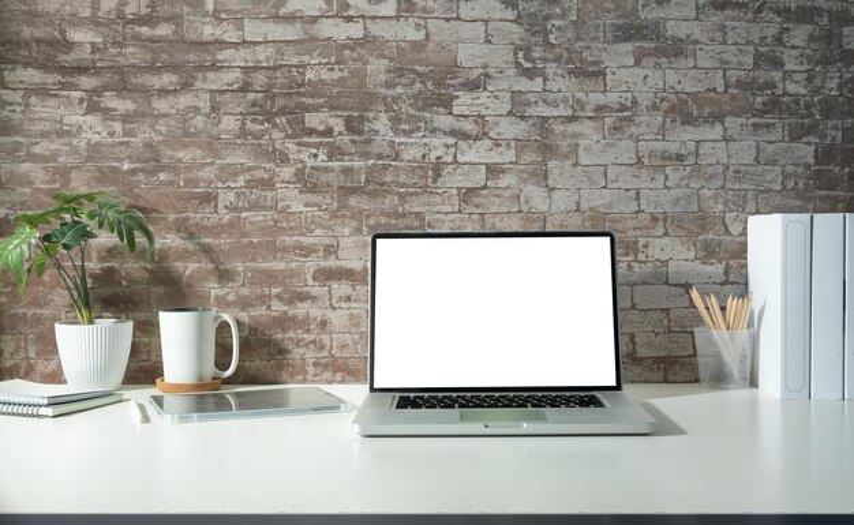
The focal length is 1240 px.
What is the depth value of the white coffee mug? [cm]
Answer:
188 centimeters
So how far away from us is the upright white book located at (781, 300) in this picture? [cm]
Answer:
182 centimeters
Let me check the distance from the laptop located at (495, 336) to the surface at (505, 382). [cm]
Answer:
7 centimeters
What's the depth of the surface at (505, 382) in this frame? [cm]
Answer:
179 centimeters
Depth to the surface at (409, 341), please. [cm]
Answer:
180 centimeters
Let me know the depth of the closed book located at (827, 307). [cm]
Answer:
180 centimeters
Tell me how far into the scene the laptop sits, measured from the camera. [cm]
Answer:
180 centimeters
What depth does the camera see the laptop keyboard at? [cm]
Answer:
173 centimeters
